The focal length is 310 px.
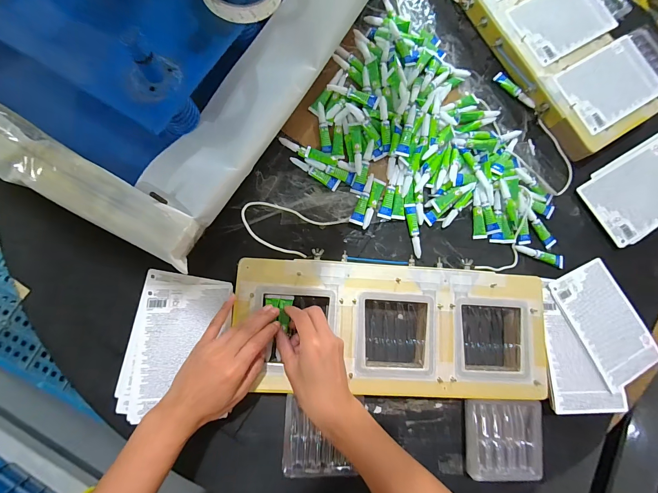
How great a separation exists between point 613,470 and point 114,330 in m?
1.47

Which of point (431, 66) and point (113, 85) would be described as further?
point (431, 66)

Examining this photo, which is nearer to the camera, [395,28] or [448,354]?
[448,354]

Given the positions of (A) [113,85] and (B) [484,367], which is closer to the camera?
(A) [113,85]

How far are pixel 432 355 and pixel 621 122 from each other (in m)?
0.49

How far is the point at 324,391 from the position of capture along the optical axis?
330 millimetres

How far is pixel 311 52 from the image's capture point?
414mm

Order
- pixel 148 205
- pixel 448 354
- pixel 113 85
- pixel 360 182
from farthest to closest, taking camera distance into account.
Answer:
pixel 360 182 → pixel 448 354 → pixel 148 205 → pixel 113 85

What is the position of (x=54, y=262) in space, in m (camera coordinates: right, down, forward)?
(-0.369, 0.021, 0.419)

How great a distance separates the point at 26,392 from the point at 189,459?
53.7 cm

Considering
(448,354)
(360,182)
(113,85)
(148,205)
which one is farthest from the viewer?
(360,182)

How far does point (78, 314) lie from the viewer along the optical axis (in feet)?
1.37

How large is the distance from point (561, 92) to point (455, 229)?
0.28 metres

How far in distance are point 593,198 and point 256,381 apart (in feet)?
1.90

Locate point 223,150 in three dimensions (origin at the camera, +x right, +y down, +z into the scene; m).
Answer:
(-0.131, -0.119, 0.386)

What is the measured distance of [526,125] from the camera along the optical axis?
0.52 metres

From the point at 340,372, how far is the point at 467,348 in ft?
0.64

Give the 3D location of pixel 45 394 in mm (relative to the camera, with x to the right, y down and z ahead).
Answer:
(-618, 322, 678)

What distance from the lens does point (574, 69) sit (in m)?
0.50

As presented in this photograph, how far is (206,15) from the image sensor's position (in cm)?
34.4

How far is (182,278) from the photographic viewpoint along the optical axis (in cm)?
43.9

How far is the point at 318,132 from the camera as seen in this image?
48.3 centimetres

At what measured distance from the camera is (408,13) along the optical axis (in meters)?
0.54
